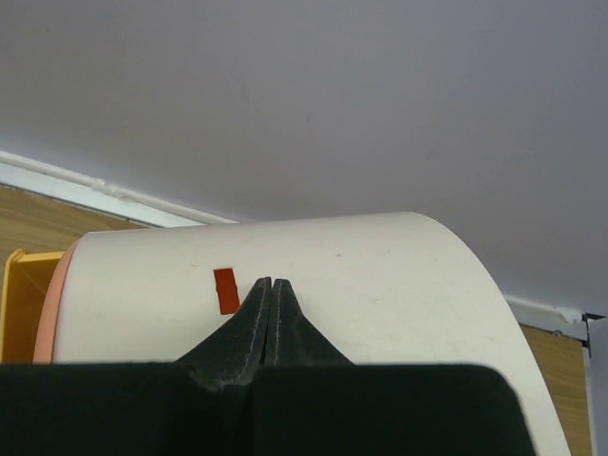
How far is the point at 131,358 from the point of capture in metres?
0.130

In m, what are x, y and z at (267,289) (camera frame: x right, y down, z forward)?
(-0.012, 0.019, 0.134)

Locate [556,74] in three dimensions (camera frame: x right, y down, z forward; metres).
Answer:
(0.134, -0.082, 0.232)

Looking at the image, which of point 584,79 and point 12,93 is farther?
point 12,93

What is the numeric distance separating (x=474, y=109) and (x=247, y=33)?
0.466 feet

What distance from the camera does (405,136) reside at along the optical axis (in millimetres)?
292

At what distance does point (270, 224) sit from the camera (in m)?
0.184

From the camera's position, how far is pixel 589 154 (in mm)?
276

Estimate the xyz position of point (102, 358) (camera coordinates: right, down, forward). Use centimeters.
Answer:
(-6.2, 4.0, 12.8)

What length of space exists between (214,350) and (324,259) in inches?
3.44

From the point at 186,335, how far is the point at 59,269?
0.053 meters

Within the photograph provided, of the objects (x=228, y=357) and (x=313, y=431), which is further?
(x=228, y=357)

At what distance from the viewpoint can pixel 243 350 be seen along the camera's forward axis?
0.085 metres

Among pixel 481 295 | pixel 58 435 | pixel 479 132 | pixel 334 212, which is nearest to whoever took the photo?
pixel 58 435

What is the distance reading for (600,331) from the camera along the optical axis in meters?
0.477

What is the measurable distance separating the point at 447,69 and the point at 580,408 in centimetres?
37.1

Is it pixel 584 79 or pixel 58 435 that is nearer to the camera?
pixel 58 435

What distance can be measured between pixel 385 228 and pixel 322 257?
0.125ft

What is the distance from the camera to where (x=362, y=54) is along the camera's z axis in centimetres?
24.3

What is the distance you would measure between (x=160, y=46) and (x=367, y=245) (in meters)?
0.189

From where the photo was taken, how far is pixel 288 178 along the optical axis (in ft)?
1.172

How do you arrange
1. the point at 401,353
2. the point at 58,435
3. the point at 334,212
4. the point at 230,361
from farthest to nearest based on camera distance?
the point at 334,212 → the point at 401,353 → the point at 230,361 → the point at 58,435

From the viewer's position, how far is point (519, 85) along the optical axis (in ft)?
0.794
